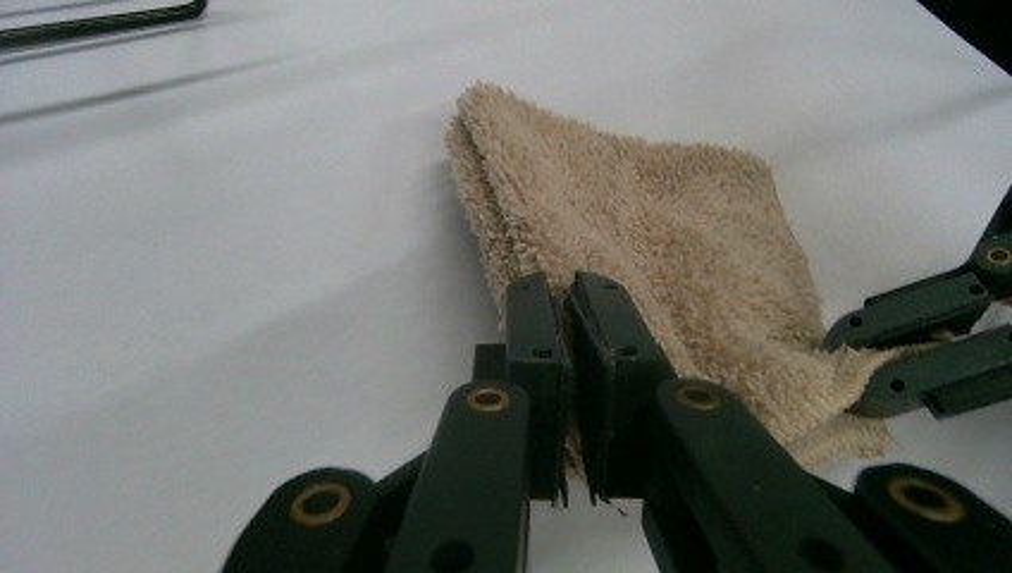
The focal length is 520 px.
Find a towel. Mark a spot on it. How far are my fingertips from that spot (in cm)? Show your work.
Where the fingertips would meet: at (550, 321), depth ≈ 11.4 cm
Towel: at (648, 213), depth ≈ 17.4 cm
Ahead = object depth - fingertip depth = 17.4 - 11.4 = 6.0 cm
Right of the fingertips ≈ 3.8 cm
Down from the fingertips ≈ -3.2 cm
Straight-line distance = √(ahead² + right² + down²) = √(6.0² + 3.8² + (-3.2)²) = 7.8 cm
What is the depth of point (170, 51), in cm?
16.6
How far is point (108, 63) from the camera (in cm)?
15.7
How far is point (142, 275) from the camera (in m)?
0.131
